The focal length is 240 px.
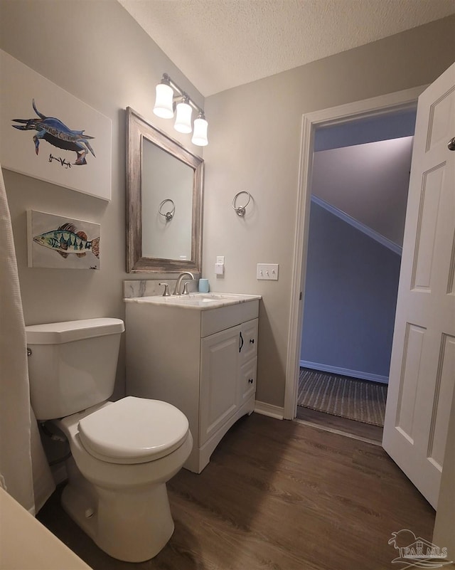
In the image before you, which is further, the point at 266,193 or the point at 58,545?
the point at 266,193

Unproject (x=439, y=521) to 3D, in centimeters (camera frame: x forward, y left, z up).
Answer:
(78, -68, -76)

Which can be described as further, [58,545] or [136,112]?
[136,112]

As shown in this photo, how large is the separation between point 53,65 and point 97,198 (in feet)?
1.78

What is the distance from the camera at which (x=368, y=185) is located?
8.32 feet

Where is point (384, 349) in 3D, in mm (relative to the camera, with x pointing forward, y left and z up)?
(2385, -1532, -625)

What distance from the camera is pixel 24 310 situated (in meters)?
1.01

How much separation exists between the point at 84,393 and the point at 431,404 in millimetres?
1595

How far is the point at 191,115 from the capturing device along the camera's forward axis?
5.66 ft

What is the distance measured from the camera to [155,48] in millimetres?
1505

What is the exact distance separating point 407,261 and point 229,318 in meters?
1.04

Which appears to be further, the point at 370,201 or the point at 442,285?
the point at 370,201

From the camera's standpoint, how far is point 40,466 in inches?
39.2

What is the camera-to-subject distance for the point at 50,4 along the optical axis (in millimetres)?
1018

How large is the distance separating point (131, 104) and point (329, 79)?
4.05 feet

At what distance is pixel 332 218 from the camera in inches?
102

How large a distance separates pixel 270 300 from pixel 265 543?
48.4 inches

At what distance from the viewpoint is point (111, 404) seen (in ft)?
3.54

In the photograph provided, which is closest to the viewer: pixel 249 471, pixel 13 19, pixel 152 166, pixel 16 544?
pixel 16 544

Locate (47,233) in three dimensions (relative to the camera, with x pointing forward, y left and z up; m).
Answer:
(1.06, 0.78, 0.22)

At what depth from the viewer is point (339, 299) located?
8.51ft

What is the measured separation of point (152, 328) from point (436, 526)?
1340mm

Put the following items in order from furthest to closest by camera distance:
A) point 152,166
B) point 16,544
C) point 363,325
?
point 363,325, point 152,166, point 16,544
